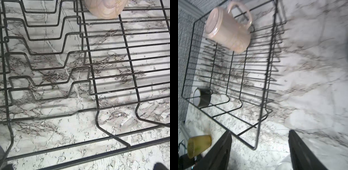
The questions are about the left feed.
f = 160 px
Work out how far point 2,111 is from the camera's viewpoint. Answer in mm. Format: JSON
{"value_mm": 256}
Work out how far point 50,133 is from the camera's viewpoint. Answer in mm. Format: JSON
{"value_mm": 265}
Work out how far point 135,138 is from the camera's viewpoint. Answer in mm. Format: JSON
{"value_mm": 294}
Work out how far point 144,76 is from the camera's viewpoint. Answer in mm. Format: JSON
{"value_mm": 318}
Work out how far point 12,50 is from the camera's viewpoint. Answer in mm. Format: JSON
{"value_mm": 275}
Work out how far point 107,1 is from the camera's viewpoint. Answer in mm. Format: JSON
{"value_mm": 257}
